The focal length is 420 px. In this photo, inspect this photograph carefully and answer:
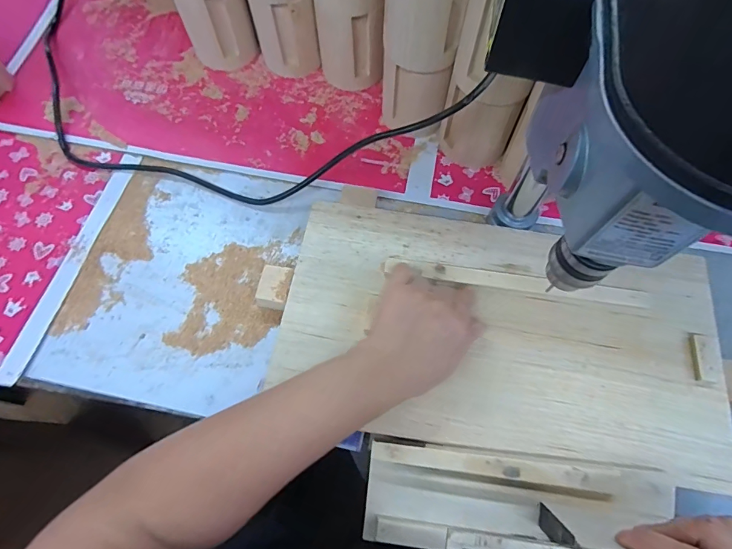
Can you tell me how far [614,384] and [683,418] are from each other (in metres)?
0.06

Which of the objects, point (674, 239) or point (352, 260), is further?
point (352, 260)

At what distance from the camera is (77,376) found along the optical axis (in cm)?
38.6

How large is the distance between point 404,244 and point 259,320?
0.16m

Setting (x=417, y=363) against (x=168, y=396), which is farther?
(x=168, y=396)

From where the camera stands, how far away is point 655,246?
0.19m

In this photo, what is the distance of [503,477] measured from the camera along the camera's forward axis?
0.32 m

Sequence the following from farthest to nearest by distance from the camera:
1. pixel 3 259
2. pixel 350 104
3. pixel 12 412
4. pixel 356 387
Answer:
pixel 12 412, pixel 350 104, pixel 3 259, pixel 356 387

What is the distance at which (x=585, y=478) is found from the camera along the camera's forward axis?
31.7 cm

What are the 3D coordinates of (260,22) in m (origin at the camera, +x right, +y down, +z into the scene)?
(-0.123, -0.295, 0.497)

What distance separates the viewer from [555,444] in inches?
13.26

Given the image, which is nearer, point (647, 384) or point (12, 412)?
point (647, 384)

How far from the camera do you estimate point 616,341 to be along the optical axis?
37.1 centimetres

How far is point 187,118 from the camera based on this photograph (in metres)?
0.51

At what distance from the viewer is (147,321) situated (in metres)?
0.41

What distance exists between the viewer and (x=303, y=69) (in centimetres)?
53.8

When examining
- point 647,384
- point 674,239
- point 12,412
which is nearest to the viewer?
point 674,239

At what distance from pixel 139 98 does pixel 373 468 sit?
504mm

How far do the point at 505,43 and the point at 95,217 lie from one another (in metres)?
0.44

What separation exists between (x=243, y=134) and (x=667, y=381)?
0.50 metres

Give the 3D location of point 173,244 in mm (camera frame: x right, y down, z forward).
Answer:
(-200, -31, 447)

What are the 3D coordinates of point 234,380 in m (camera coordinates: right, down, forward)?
(-0.120, 0.097, 0.391)

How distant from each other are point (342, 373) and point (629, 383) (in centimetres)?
24.7
